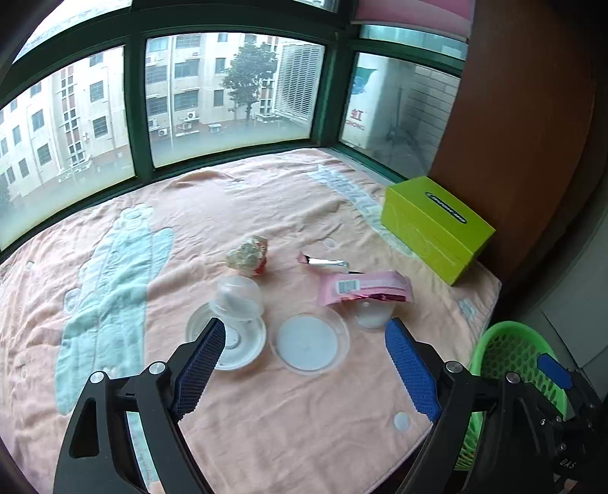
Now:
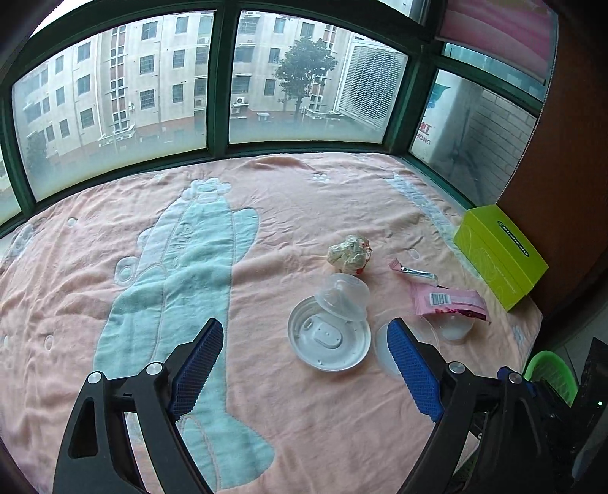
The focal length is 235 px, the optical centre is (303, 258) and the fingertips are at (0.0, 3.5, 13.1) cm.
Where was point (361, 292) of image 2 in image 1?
[250, 291]
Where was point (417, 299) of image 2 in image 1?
[324, 289]
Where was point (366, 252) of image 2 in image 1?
[260, 251]
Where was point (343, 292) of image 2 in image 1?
[229, 294]
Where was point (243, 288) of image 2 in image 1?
[157, 302]
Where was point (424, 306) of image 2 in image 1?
[330, 296]
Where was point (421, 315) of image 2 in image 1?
[326, 305]
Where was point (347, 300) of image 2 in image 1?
[234, 301]
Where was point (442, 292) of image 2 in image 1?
[353, 278]
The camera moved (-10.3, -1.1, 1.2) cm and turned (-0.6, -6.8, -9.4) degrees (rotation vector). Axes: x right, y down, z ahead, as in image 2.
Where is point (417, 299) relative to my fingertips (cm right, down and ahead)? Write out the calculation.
Match in image 1: (324, 289)
Lens distortion: too large to triangulate
Estimated depth ≈ 30.3 cm
Right of the camera ≈ 16.3 cm
Down from the camera ≈ 5.8 cm
From the fingertips = (right, down, depth) − fingertips = (16.3, 5.8, 30.3) − (0.0, 3.5, 13.1) = (16.3, 2.3, 17.2) cm
Is that point where the fingertips would close? no
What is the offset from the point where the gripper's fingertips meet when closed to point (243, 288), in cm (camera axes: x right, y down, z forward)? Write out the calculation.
Match in image 1: (157, 302)
Lens distortion: too large to triangulate
Estimated depth ≈ 28.8 cm
Right of the camera ≈ -7.5 cm
Down from the camera ≈ 3.8 cm
From the fingertips = (right, down, depth) − fingertips = (-7.5, 3.8, 28.8) − (0.0, 3.5, 13.1) = (-7.5, 0.3, 15.7) cm
Is that point where the fingertips would close? no
